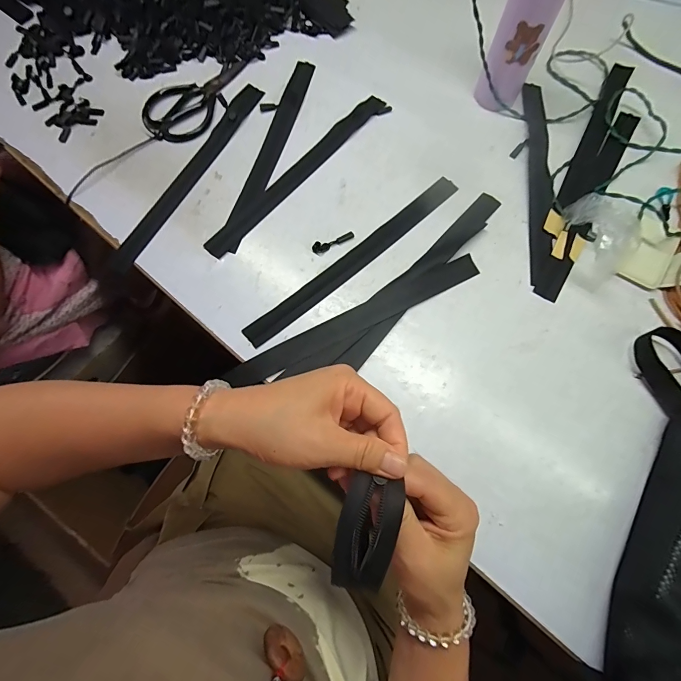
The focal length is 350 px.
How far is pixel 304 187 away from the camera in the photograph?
49.3cm

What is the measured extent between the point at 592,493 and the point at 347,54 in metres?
0.708

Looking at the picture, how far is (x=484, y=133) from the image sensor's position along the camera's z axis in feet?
1.682

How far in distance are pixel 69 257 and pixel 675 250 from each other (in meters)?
0.901

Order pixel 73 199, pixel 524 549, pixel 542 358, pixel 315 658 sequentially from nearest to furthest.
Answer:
pixel 315 658
pixel 524 549
pixel 542 358
pixel 73 199

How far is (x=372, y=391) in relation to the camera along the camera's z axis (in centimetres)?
23.4

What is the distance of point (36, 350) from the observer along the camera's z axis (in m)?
0.600

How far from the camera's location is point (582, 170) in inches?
19.27

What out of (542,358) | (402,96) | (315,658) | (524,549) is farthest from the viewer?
(402,96)

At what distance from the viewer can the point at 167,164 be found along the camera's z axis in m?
0.495

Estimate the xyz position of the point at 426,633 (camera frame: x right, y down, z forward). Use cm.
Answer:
(6.2, 21.0, 24.9)

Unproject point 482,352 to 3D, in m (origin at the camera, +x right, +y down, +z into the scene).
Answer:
(0.175, 0.015, 0.426)

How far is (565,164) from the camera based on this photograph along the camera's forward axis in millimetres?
493

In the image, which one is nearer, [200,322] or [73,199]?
[200,322]

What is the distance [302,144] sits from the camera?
510 mm

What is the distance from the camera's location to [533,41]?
17.26 inches

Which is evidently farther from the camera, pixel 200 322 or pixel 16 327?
pixel 16 327

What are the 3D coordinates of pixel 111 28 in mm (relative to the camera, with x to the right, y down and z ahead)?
(-371, -506, 562)

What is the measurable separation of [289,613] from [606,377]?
42.5 cm

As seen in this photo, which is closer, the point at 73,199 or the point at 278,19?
the point at 73,199

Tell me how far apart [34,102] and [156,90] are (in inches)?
7.58

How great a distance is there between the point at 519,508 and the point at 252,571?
0.283m

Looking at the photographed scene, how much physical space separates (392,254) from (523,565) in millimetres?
377
